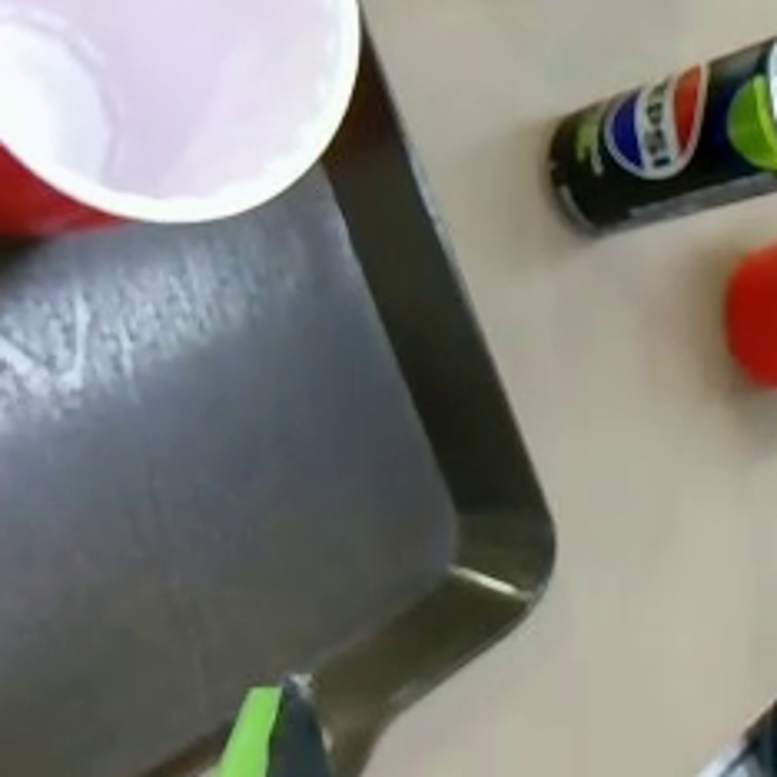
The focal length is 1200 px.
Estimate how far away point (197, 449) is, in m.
0.358
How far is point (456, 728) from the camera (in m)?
0.401
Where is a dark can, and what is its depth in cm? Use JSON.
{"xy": [755, 121], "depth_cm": 39.2}
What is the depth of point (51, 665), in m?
0.310
